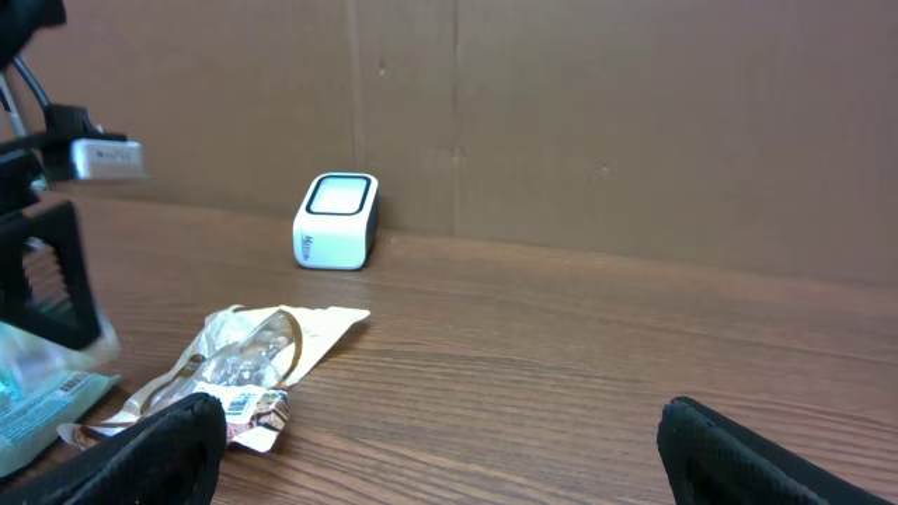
<question>Compute the lateral displacement of the barcode @ <239, 404> from the center of the fingertips. (in centimeters) Leave out the unit. Use signs: + is right.</question>
<answer>-13.9</answer>
<question>how far do the fingers have to go forward to get to the barcode @ <239, 404>
(in centimeters) Leave out the unit.</question>
<answer>16.0</answer>
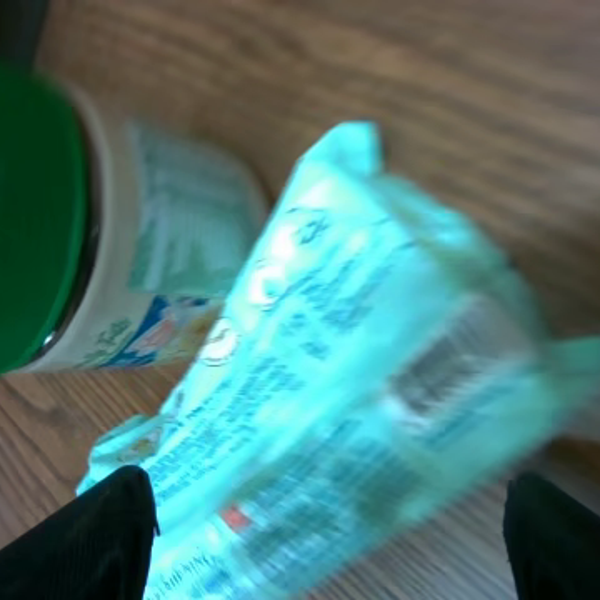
<question>Compute the lateral displacement of the barcode from the center of the fingertips. (in centimeters) Leave out the unit. Count right as positive.</question>
<answer>2.7</answer>
<question>how far do the fingers have to go forward to get to the barcode
(in centimeters) Leave out the unit.</question>
<answer>1.5</answer>
